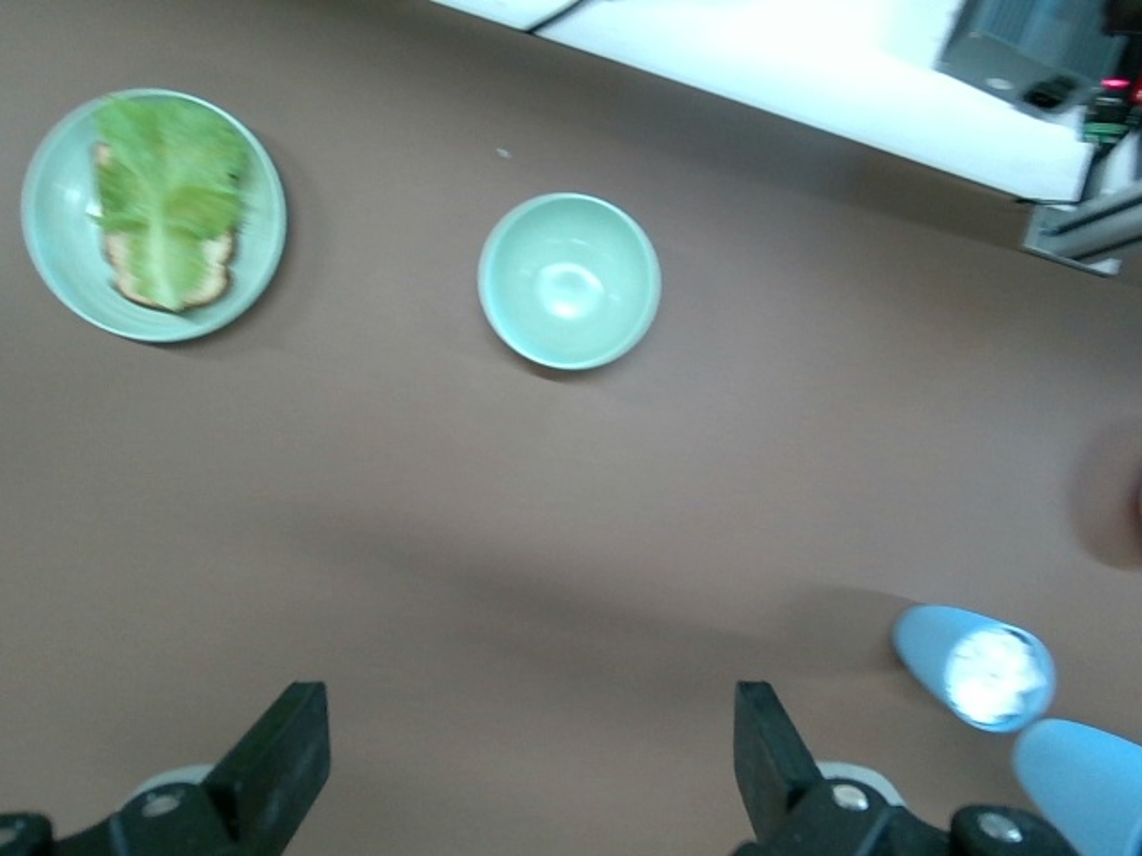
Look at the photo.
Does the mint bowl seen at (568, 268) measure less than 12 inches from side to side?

yes

